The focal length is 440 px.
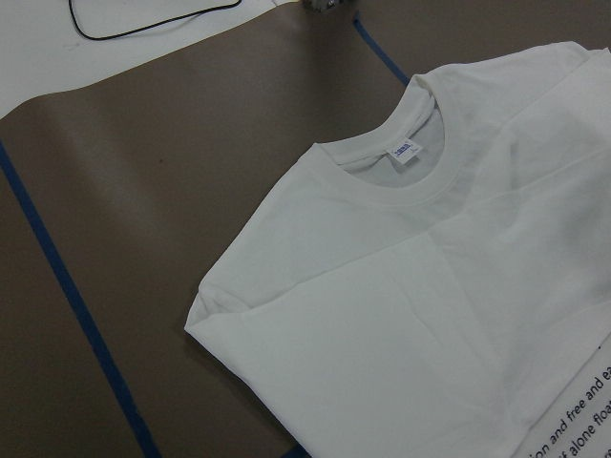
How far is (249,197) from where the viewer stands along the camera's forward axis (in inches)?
16.50

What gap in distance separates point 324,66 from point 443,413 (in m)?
0.369

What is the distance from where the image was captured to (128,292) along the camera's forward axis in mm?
371

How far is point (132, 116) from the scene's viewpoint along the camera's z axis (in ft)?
1.441

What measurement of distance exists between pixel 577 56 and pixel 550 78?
0.058 m

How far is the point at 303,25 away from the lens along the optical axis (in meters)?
0.514

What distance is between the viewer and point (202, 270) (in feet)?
1.267

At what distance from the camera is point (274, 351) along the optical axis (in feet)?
1.189

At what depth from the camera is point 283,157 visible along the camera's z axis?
44.1cm

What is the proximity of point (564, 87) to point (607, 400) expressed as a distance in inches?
13.63

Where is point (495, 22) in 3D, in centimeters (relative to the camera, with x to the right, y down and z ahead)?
(23.7, -26.1, 55.2)

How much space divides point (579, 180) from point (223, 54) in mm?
399

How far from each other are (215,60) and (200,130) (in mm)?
92

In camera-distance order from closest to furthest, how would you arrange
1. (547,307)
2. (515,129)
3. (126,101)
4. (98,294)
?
(98,294) → (547,307) → (126,101) → (515,129)

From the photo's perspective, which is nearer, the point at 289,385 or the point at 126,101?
the point at 289,385

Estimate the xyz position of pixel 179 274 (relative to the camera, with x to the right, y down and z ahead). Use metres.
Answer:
(-0.108, 0.037, 0.382)

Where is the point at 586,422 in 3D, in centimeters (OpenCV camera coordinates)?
(23.2, 15.8, 36.4)

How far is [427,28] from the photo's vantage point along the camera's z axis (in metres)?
0.535

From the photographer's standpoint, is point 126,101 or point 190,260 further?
point 126,101

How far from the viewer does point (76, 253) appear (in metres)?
0.379

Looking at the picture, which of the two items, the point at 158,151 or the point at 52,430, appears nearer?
the point at 52,430

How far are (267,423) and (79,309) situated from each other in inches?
6.97

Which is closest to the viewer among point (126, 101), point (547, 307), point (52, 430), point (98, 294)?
point (52, 430)
